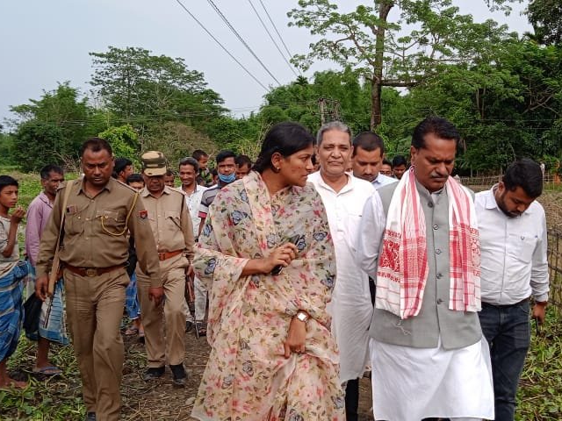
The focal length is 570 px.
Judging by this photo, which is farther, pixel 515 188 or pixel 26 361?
pixel 26 361

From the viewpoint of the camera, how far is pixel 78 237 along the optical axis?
3831 millimetres

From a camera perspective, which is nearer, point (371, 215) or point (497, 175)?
point (371, 215)

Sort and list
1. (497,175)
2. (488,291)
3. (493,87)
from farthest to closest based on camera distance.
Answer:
(497,175) > (493,87) > (488,291)

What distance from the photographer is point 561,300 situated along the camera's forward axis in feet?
19.8

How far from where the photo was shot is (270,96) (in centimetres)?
3927

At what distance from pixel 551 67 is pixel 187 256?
27412 millimetres

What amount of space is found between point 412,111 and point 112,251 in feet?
105

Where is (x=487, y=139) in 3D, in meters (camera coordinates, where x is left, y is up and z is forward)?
(-11.07, 3.78, 29.99)

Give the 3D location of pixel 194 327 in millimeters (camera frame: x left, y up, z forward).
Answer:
(991, -1353, 6692)

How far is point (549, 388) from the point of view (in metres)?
4.48

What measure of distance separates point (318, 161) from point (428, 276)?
1.58 metres

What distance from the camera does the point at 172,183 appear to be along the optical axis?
22.2ft

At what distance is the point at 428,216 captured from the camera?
281 cm

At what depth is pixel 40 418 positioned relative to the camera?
13.6 feet

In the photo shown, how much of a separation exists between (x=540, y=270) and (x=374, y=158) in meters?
1.54

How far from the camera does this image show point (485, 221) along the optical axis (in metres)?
3.22

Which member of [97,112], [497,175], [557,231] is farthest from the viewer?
[97,112]

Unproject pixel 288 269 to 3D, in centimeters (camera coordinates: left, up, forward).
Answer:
(-4, -28, 271)

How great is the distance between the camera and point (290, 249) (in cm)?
262

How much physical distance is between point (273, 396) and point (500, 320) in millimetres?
1401

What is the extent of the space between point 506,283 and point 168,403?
278 centimetres
